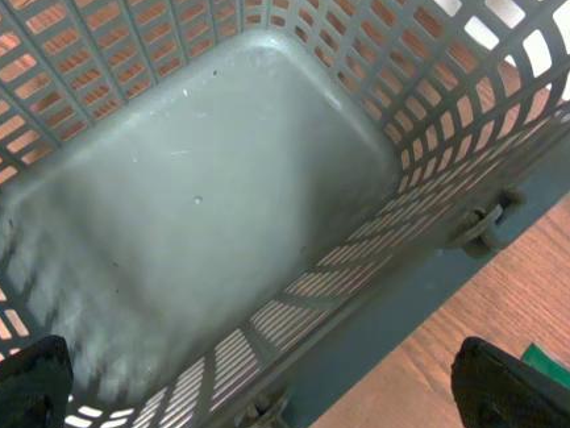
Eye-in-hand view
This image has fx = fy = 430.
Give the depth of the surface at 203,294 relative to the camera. Depth: 0.378 metres.
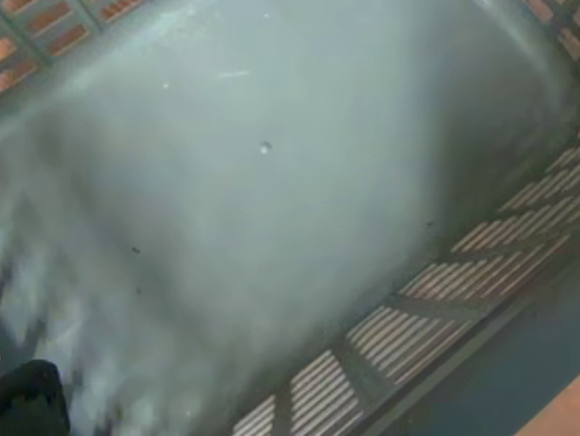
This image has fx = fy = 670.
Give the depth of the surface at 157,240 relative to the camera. Depth: 0.397 metres.
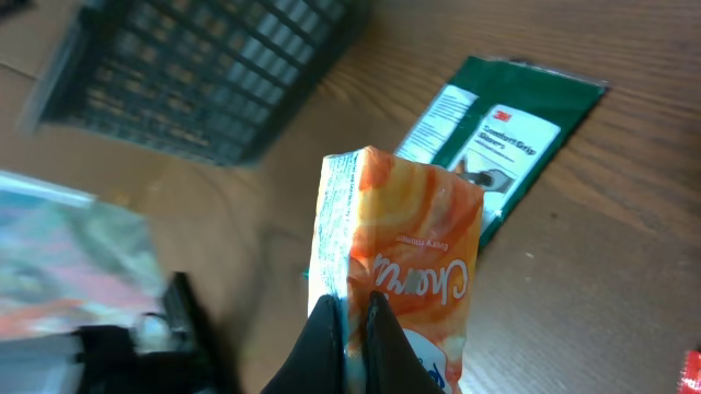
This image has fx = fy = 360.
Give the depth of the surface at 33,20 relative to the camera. Depth: 0.640 metres.
